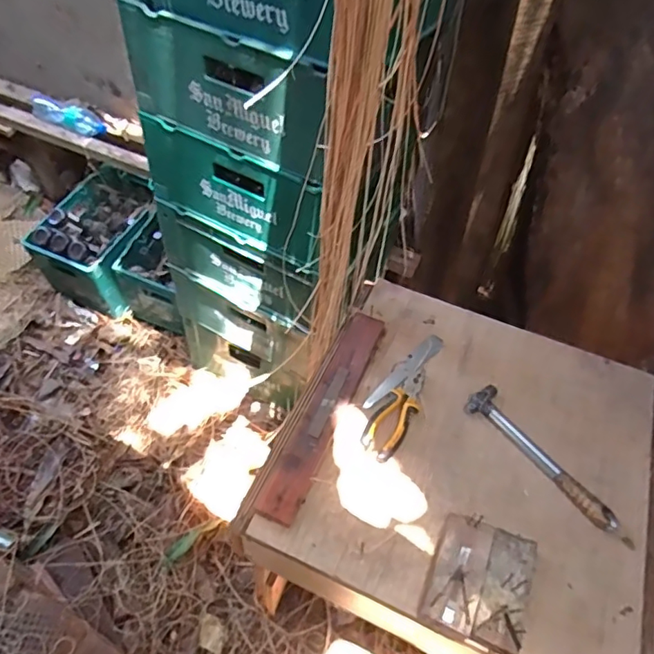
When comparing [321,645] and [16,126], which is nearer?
[321,645]

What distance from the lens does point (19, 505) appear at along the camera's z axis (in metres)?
1.341

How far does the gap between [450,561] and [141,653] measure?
896mm

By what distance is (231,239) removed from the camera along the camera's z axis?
3.639 ft

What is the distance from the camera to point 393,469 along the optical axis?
2.293 ft

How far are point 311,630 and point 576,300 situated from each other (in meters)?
0.911

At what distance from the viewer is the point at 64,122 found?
167.5 centimetres

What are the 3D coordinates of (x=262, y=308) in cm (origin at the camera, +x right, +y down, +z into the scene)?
(-14.9, -4.2, 121.0)

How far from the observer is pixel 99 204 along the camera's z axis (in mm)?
1731

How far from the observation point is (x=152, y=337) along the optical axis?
1674mm

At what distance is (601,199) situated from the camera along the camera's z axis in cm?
87.7

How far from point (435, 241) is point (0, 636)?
1.235 m

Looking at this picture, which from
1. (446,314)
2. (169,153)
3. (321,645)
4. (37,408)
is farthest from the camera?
(37,408)

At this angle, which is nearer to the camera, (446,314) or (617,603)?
(617,603)

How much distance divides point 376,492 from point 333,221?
0.370 metres

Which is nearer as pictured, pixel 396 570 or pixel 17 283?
pixel 396 570

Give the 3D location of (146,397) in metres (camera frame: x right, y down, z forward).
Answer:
(-0.525, 0.207, 1.533)

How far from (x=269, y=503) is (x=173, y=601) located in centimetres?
77.3

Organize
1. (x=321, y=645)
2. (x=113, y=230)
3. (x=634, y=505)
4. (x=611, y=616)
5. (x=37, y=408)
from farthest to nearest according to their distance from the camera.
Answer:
(x=113, y=230) > (x=37, y=408) > (x=321, y=645) > (x=634, y=505) > (x=611, y=616)

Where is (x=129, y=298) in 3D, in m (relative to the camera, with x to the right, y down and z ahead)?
(-0.621, -0.090, 1.656)

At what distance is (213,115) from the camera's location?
0.906 m

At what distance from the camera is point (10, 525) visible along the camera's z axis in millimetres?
1294

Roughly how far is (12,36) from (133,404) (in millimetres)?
1289
